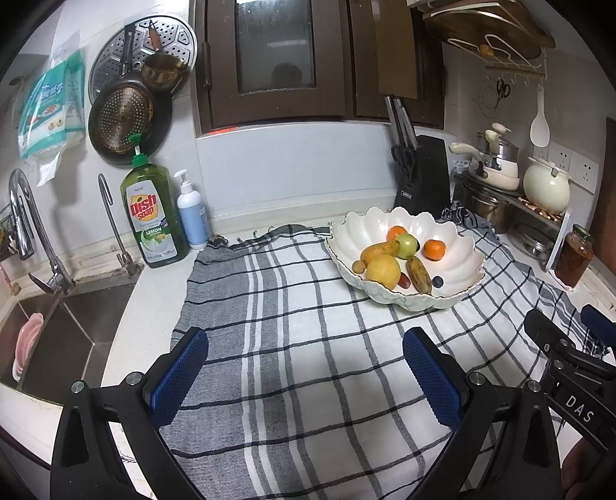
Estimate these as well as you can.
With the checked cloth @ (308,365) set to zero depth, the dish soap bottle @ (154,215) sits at 13.4 centimeters.
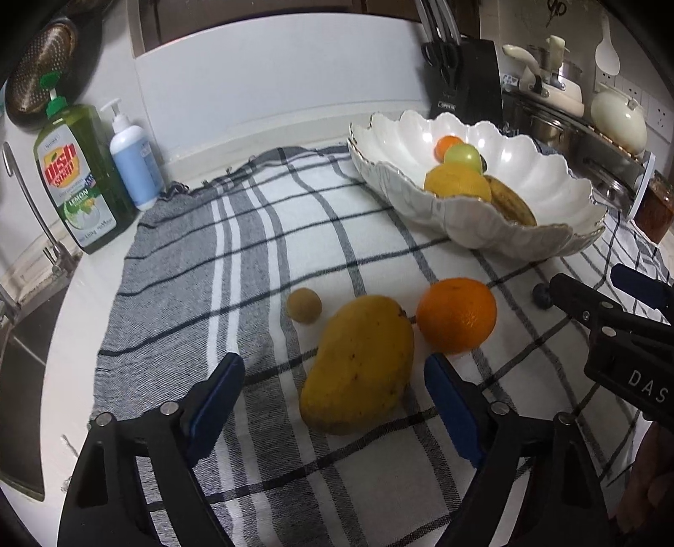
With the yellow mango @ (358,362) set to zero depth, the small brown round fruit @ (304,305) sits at 4.6 centimeters.
